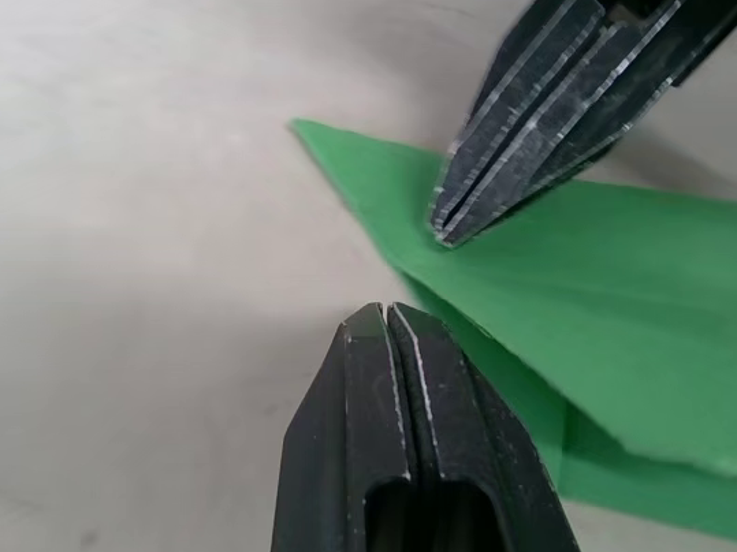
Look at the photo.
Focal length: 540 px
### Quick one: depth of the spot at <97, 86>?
134mm

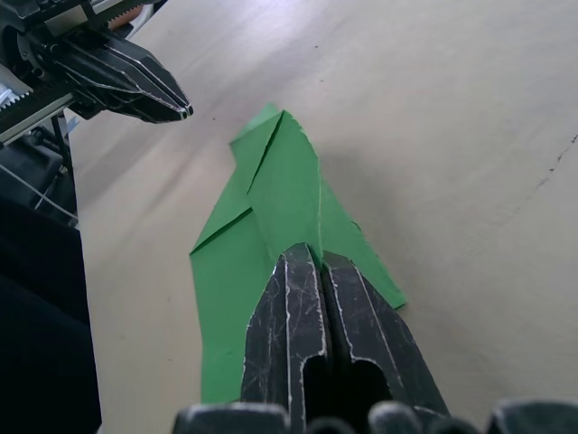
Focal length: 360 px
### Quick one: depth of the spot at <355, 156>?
147mm

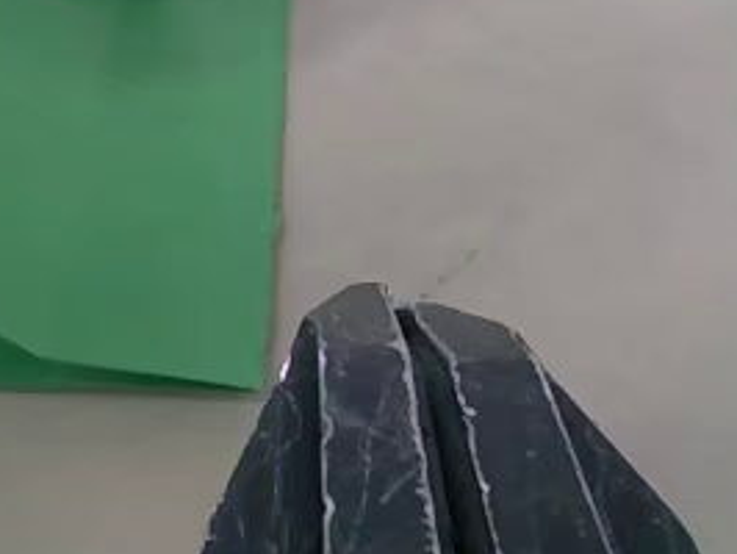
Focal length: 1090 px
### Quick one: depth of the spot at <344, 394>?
74mm

